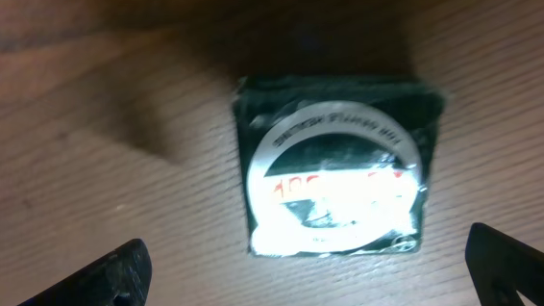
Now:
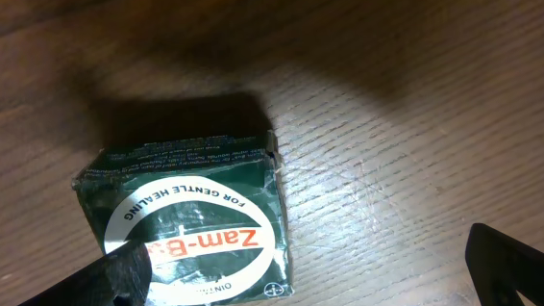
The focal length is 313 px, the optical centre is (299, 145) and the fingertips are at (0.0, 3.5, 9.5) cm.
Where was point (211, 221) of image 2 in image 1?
[357, 159]
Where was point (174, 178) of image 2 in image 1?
[335, 103]
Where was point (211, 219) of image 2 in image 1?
[358, 156]
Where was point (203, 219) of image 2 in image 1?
[349, 155]
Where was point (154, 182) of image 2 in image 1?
[313, 106]
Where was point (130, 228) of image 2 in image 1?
[276, 156]
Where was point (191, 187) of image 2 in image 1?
[350, 115]
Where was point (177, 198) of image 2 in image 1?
[331, 127]
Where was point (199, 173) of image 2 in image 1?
[364, 100]
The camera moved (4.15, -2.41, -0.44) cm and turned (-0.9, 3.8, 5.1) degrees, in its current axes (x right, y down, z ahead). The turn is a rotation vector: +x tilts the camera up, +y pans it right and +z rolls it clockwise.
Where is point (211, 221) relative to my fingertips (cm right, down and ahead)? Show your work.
In image 1: (357, 159)
Lens distortion: small
Without the rotation = (357, 159) rotated by (0.9, -3.8, -5.1) degrees = (337, 150)
Disparity in x = 337 − 211 = 126 px
Pixels from centre = 337 − 299 = 38 px
Depth = (focal length × move right − pixels from centre × move ahead) / disparity = (313 × 4.15 − 38 × (-0.44)) / 126 = (1298.95 − (-16.72)) / 126 = 1315.67 / 126 = 10.4 cm
Right of the camera = (x − centre x) × depth / focal length = (211 − 299) × 10.4 / 313 = -2.9 cm
Down from the camera = (y − centre y) × depth / focal length = (221 − 145) × 10.4 / 313 = 2.5 cm
Offset = (right, down, depth) − fingertips = (-2.9, 2.5, 10.4) − (0.0, 3.5, 9.5) = (-2.9, -1.0, 0.9) cm
Would closing now pinch that exact spot? maybe
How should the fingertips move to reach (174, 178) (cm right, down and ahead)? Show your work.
In image 1: (335, 103)
Lens distortion: small
Without the rotation = (335, 103) rotated by (0.9, -3.8, -5.1) degrees = (310, 96)
Disparity in x = 310 − 174 = 136 px
Pixels from centre = 310 − 299 = 11 px
Depth = (focal length × move right − pixels from centre × move ahead) / disparity = (313 × 4.15 − 11 × (-0.44)) / 136 = (1298.95 − (-4.84)) / 136 = 1303.79 / 136 = 9.6 cm
Right of the camera = (x − centre x) × depth / focal length = (174 − 299) × 9.6 / 313 = -3.8 cm
Down from the camera = (y − centre y) × depth / focal length = (178 − 145) × 9.6 / 313 = 1.0 cm
Offset = (right, down, depth) − fingertips = (-3.8, 1.0, 9.6) − (0.0, 3.5, 9.5) = (-3.8, -2.5, 0.1) cm
Would closing now pinch that exact spot? no
